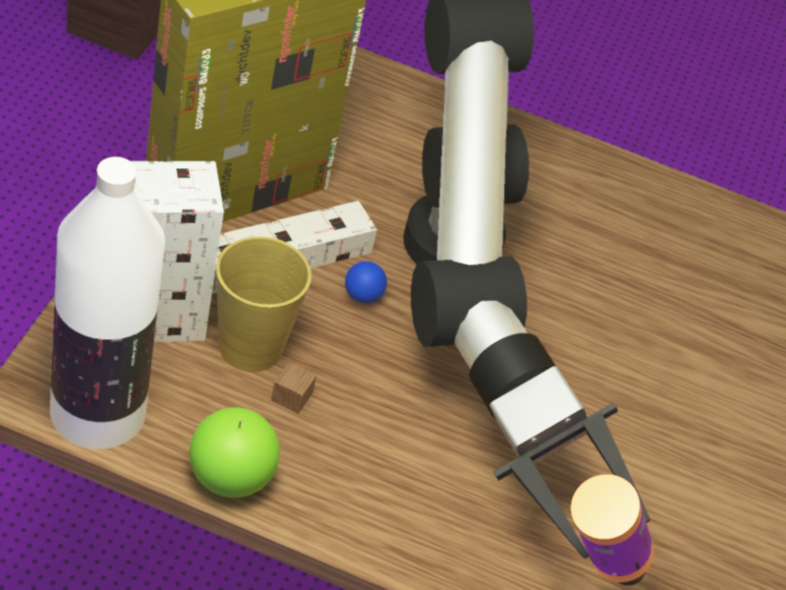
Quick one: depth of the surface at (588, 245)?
6.0 feet.
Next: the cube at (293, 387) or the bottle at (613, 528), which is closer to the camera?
The bottle.
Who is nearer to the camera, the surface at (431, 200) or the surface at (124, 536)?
The surface at (431, 200).
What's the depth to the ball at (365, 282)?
5.6 feet.
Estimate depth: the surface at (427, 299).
5.1 feet.
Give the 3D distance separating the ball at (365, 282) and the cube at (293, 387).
0.5 feet.
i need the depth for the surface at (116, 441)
5.1 feet.
